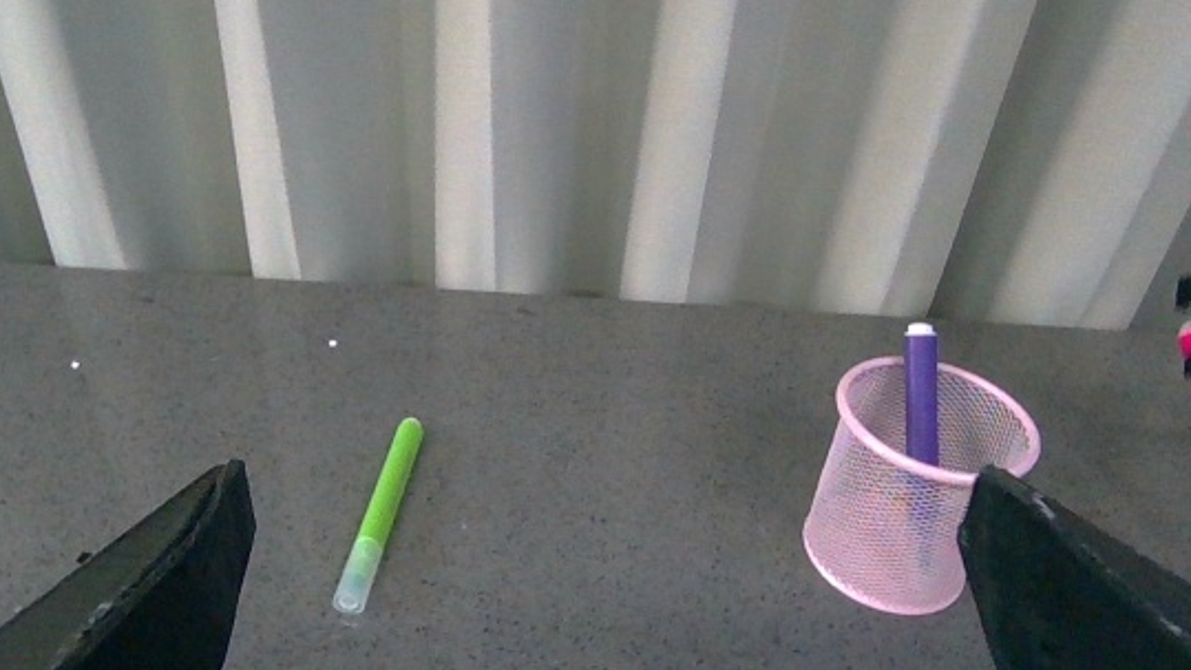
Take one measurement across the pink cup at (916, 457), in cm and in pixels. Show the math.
Physical span ≈ 12.8 cm
Endpoints: (838, 592), (967, 373)
Span in the image = √((967 - 838)² + (592 - 373)²) = 254 px
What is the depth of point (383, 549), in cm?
45.0
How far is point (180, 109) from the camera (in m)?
0.653
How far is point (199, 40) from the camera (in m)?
0.615
